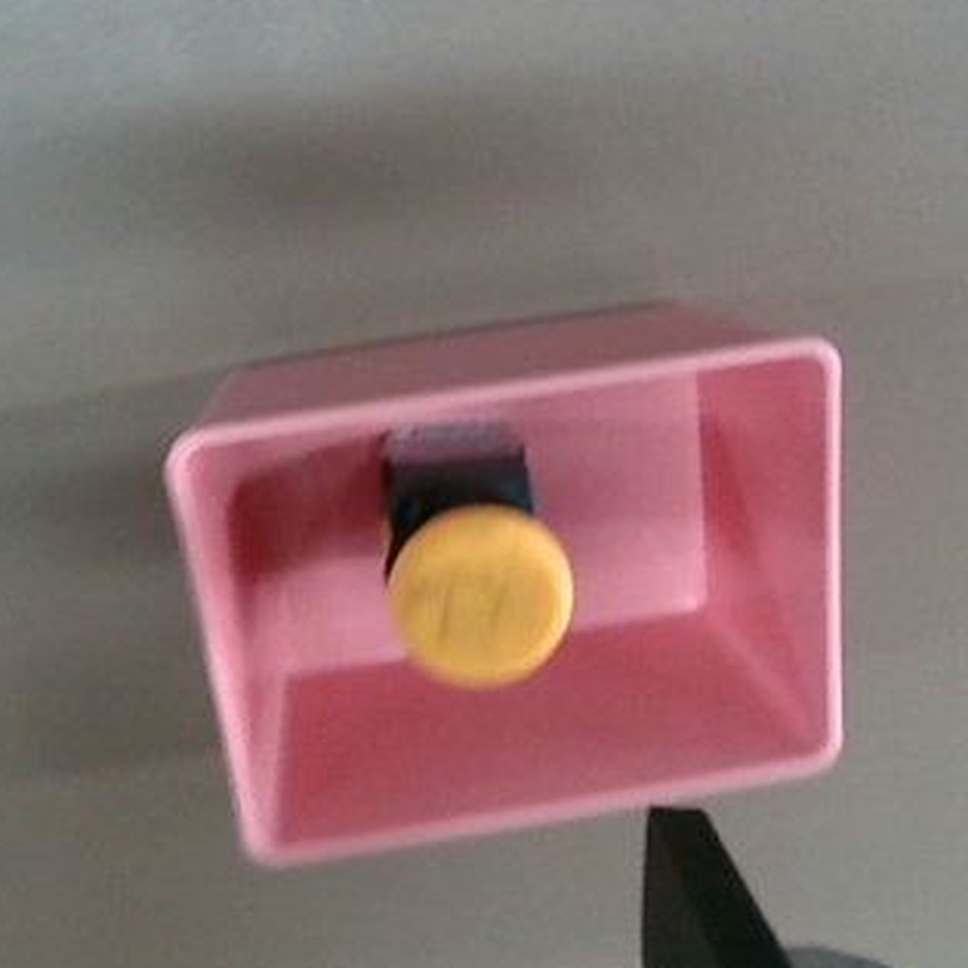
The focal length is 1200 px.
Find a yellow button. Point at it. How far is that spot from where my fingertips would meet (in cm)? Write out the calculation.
Where the fingertips would meet: pixel (305, 836), depth ≈ 16.4 cm
Yellow button: pixel (482, 584), depth ≈ 24.9 cm
Forward = object depth - fingertip depth = 24.9 - 16.4 = 8.5 cm
Right of the fingertips ≈ 3.1 cm
Down from the fingertips ≈ -2.2 cm
Total distance = √(forward² + right² + down²) = √(8.5² + 3.1² + (-2.2)²) = 9.3 cm
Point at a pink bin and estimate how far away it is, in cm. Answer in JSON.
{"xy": [679, 430], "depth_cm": 32.9}
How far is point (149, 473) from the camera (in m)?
0.319
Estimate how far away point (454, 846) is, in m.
0.365
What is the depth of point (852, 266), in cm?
32.1
